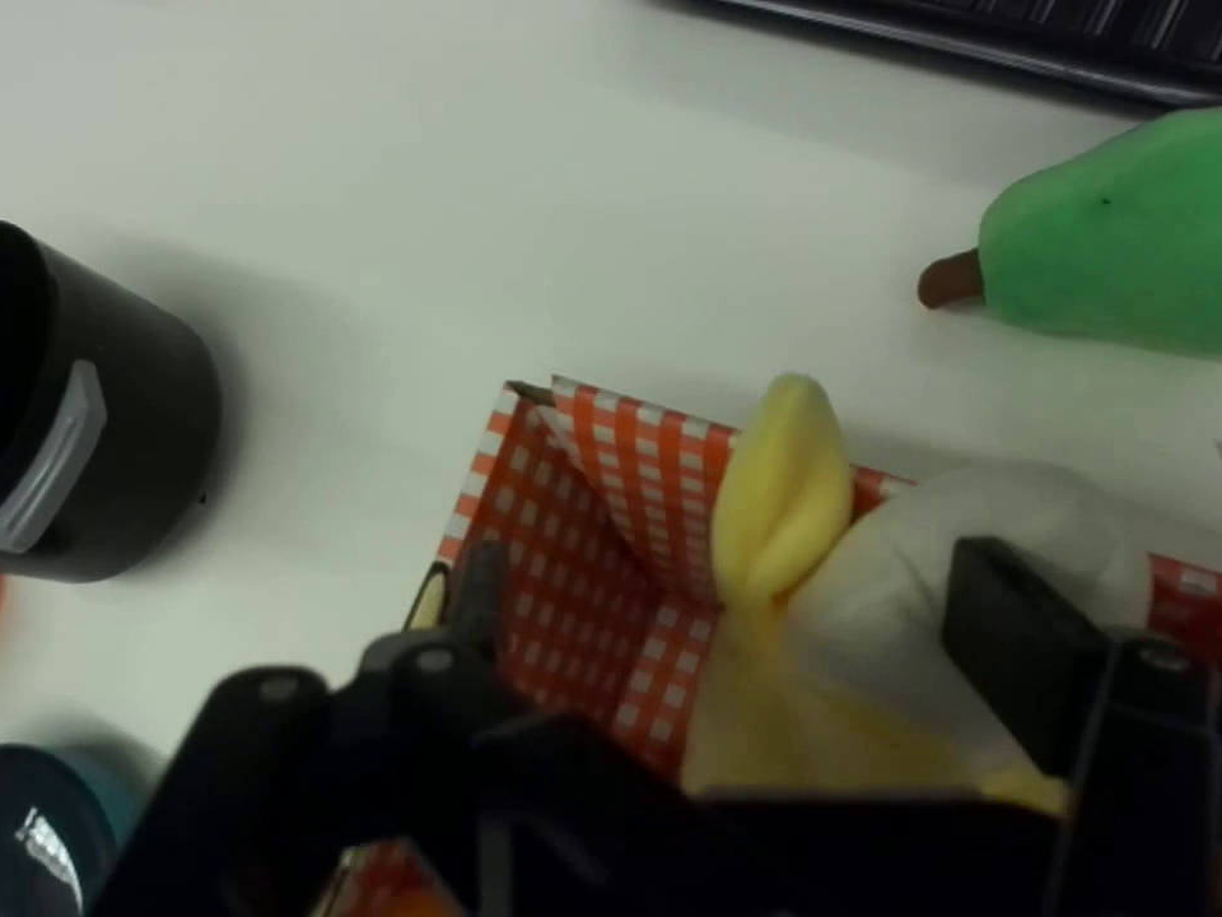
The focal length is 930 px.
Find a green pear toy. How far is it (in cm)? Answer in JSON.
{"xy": [1179, 229], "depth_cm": 23.4}
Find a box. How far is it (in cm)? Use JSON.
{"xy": [545, 561], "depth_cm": 24.7}
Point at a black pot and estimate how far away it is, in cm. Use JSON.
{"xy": [144, 422], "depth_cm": 30.2}
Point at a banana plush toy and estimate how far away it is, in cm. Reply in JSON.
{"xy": [782, 510], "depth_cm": 18.1}
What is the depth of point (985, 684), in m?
0.149
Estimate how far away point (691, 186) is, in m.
0.336
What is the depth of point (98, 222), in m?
0.420
